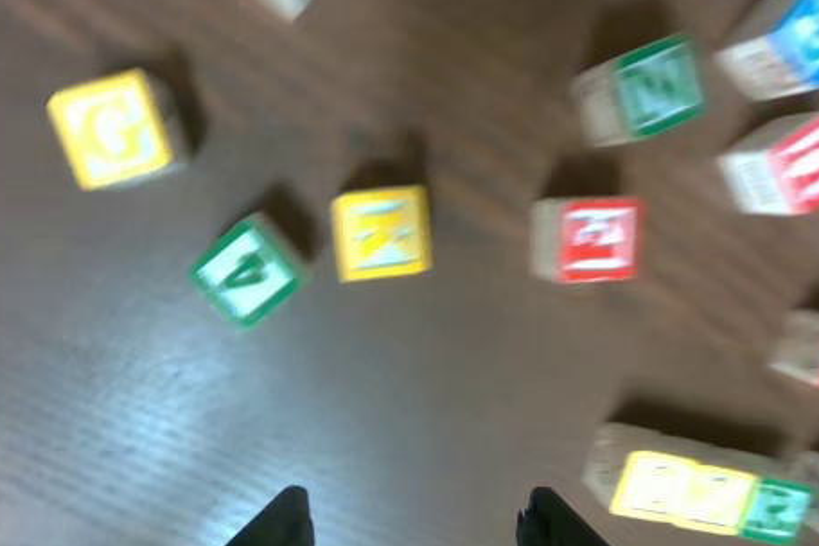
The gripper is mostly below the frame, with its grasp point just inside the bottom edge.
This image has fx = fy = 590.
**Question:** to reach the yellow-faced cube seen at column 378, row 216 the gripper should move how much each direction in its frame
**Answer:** 1.1 cm left, 1.3 cm up, 12.9 cm forward

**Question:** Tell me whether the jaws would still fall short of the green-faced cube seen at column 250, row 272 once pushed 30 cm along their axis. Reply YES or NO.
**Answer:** NO

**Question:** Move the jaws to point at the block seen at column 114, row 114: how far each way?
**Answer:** 9.6 cm left, 4.8 cm up

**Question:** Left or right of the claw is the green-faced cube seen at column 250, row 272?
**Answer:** left

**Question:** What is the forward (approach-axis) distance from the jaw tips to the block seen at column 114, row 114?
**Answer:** about 12.6 cm

